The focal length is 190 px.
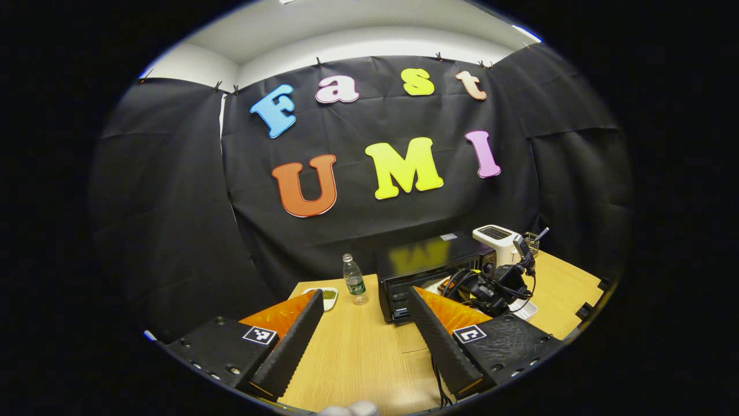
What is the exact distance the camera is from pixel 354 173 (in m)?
0.816

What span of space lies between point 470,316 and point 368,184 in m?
0.771

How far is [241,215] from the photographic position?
2.388ft

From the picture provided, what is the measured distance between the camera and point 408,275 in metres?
0.405

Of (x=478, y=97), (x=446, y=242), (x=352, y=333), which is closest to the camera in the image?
(x=352, y=333)

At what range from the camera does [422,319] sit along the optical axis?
0.338ft

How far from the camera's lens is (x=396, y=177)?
32.62 inches

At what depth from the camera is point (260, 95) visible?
0.700 m

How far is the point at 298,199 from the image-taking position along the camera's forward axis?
0.791 meters

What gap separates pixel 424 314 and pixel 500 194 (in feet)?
3.332

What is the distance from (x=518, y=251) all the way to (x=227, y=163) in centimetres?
115.1

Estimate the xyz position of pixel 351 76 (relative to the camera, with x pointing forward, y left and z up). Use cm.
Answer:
(74.1, 8.7, 83.1)

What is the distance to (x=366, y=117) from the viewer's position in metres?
0.791

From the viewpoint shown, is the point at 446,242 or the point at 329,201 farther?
the point at 329,201

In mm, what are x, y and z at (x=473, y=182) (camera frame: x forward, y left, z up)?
(813, -539, 167)

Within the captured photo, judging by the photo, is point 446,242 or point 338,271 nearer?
point 446,242

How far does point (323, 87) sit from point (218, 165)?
69.2 centimetres
